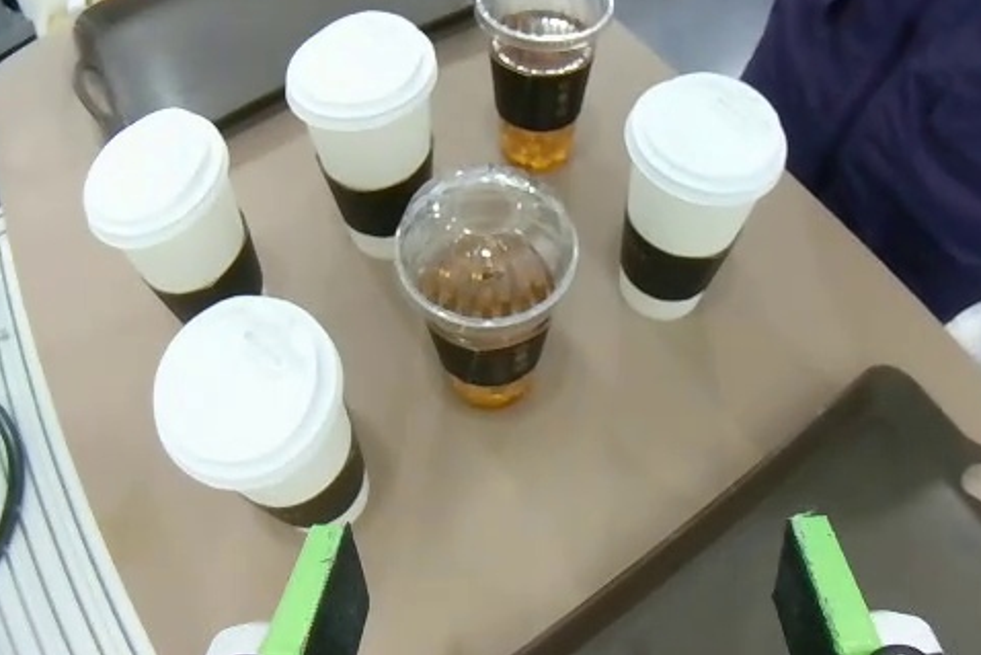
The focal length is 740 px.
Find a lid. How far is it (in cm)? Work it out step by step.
Pixel: (707, 136)
Edges: (626, 139), (785, 139)
Size in pixels = 785 − 626 = 159 px
Actual size ≈ 8.7 cm
Depth = focal length × actual size ÷ size in pixels = 740 × 8.7 ÷ 159 = 40.5 cm
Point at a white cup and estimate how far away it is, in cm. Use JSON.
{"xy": [249, 413], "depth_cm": 29.1}
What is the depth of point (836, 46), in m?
0.57
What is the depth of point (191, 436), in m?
0.28
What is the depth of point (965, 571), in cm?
44.6
